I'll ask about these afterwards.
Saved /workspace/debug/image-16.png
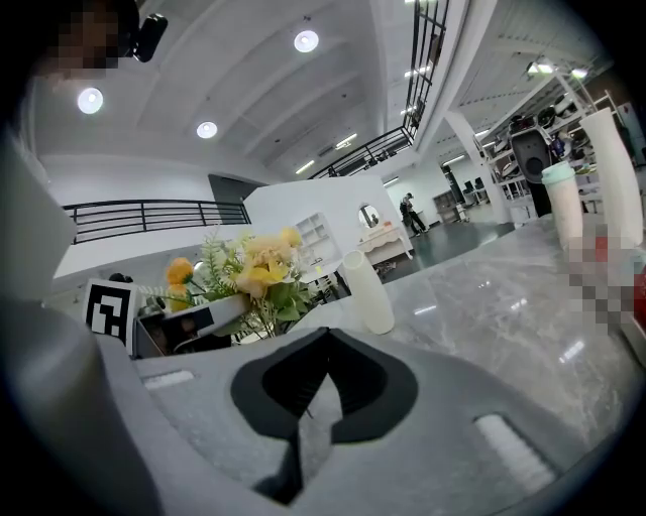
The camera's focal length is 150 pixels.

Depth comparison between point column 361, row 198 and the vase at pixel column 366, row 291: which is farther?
Point column 361, row 198
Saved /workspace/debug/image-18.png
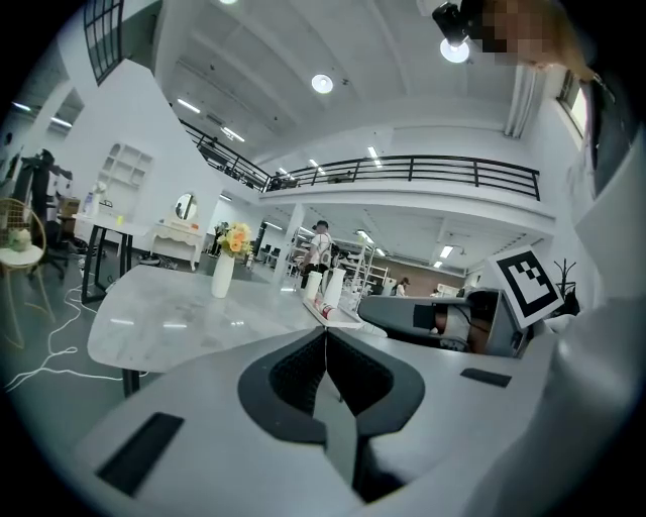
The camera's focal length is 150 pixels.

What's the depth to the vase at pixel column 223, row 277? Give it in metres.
0.56 m
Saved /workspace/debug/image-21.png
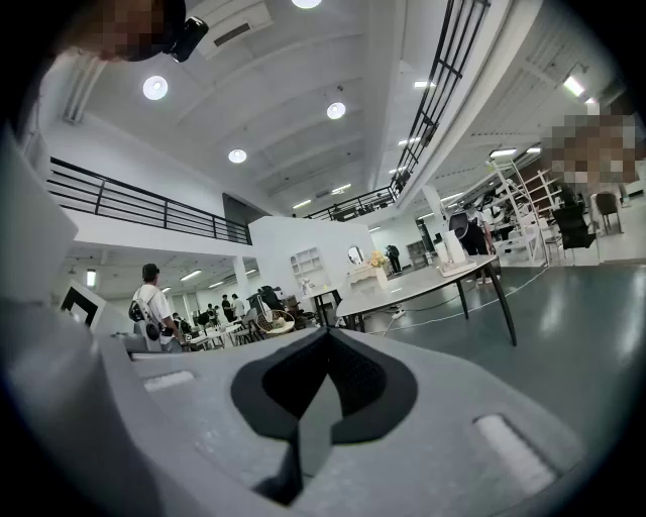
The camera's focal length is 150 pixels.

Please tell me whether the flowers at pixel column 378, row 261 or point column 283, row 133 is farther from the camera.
Point column 283, row 133
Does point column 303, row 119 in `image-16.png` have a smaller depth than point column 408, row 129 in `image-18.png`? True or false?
False
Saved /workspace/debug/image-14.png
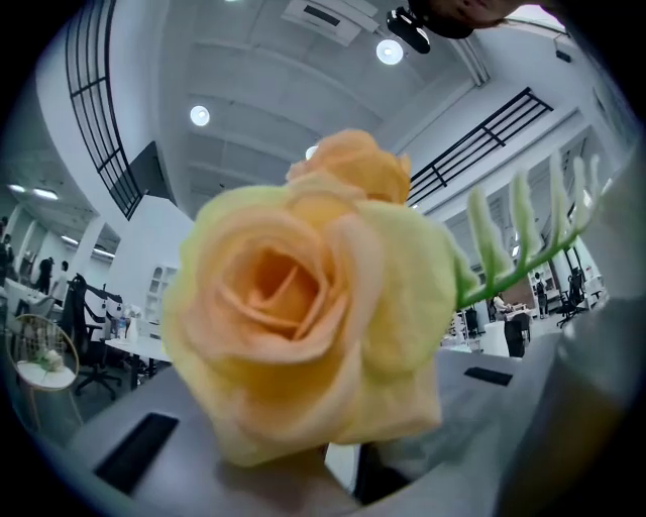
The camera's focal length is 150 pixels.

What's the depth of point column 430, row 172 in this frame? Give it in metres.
2.59 m
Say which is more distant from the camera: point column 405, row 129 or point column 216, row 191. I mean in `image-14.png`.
Point column 216, row 191
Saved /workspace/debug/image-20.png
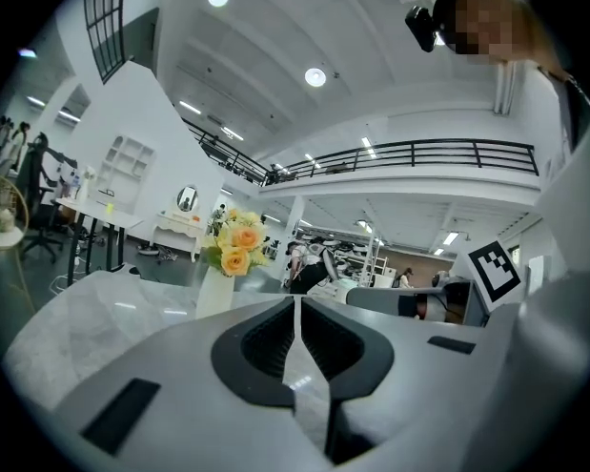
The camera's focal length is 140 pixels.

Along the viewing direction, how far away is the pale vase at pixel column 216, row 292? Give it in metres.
0.27 m
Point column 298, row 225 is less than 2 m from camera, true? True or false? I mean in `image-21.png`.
False
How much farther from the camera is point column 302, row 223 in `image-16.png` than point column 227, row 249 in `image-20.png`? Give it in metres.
3.86 m
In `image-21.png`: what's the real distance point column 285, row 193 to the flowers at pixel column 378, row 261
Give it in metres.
8.55 m
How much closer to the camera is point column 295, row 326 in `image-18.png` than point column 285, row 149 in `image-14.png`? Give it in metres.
4.18 m
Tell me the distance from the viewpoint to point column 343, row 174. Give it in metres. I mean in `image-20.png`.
2.98 m
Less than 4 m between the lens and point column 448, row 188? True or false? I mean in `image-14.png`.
True
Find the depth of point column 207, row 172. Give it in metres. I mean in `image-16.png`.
4.10 m
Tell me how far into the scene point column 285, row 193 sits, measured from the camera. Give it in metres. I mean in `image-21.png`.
8.41 m
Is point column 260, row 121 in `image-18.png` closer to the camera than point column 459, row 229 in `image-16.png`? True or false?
False
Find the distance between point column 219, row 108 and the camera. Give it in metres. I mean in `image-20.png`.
4.96 m
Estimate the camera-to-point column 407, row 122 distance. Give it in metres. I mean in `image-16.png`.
4.08 m
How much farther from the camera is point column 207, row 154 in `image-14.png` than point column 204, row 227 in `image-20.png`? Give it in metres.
1.10 m
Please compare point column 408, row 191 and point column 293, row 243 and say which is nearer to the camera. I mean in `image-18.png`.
Point column 408, row 191
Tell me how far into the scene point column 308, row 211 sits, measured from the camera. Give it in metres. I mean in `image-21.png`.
9.90 m
